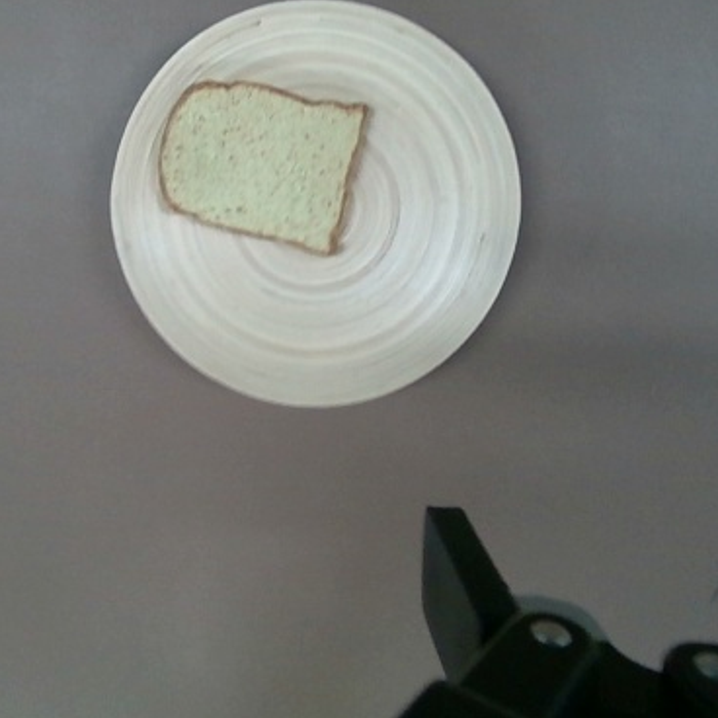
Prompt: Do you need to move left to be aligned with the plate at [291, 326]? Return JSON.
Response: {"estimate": false}

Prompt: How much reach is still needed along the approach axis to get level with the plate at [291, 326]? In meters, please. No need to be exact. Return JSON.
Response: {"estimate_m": 0.44}

